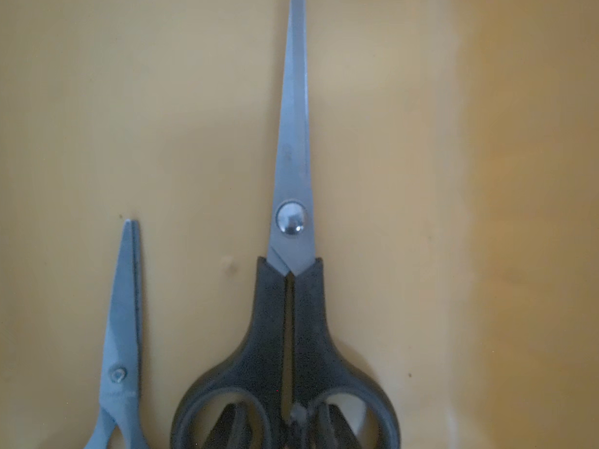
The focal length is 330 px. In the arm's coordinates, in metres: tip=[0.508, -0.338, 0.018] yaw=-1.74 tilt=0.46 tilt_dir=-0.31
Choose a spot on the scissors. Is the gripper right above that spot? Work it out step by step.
Scissors: at (249, 375)
Where the gripper would land: (288, 407)
Gap right in the image ≈ -0.010 m
Gap up in the image ≈ 0.011 m
Image right, in the arm's axes = (cos(yaw), sin(yaw)) = (cos(-1.74), sin(-1.74)) = (-0.168, -0.986)
Image up, in the arm's axes = (-sin(yaw), cos(yaw)) = (0.986, -0.168)
Move = gap right × image right + gap up × image up = -0.010 × (-0.168, -0.986) + 0.011 × (0.986, -0.168) = (0.013, 0.008) m
Goal = tip + move = (0.508, -0.338) + (0.013, 0.008) = (0.521, -0.330) m
Length of the move = √(0.013² + 0.008²) = 0.015 m
Lined up (within 0.02 m)? 0.015 < 0.02, so yes
